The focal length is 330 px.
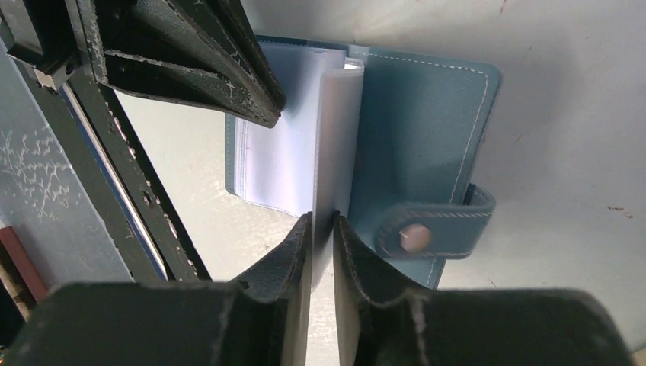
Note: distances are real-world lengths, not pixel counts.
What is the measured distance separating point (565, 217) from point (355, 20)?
0.128 metres

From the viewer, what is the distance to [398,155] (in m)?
0.148

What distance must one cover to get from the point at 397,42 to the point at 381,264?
106 millimetres

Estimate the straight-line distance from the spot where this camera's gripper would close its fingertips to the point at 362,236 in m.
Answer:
0.031

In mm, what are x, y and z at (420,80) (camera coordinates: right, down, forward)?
(39, -42, 136)

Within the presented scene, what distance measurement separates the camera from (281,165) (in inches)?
7.88

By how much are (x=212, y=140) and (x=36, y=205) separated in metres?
0.396

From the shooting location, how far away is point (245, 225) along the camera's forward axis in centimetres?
24.5

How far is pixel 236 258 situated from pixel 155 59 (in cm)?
17.0

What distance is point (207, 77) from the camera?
0.150 metres

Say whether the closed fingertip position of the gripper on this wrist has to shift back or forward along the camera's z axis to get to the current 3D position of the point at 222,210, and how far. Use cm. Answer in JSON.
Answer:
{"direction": "forward", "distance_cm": 10.3}

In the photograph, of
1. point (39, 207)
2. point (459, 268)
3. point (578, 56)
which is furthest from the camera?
point (39, 207)

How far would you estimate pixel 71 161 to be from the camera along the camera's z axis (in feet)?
1.140

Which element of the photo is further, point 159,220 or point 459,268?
point 159,220

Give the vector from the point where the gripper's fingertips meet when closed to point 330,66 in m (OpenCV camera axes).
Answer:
(0.004, -0.073, 0.009)

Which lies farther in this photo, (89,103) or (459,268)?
(89,103)

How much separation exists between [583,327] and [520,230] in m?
0.134

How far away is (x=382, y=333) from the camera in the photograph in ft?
0.158

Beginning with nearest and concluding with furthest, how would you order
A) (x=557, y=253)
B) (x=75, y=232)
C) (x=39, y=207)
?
1. (x=557, y=253)
2. (x=75, y=232)
3. (x=39, y=207)

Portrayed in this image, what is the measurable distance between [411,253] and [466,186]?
4.1cm

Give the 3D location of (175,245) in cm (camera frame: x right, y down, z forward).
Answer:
(-13.9, 5.8, 30.2)

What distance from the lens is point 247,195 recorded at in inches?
8.81

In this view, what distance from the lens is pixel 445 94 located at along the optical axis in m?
0.132

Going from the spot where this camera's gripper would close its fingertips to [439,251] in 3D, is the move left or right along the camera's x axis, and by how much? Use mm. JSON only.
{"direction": "right", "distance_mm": 46}

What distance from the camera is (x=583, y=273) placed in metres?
0.141

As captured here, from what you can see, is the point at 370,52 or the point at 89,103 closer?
the point at 370,52

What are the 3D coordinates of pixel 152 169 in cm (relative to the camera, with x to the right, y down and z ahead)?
(-15.2, -1.2, 28.7)
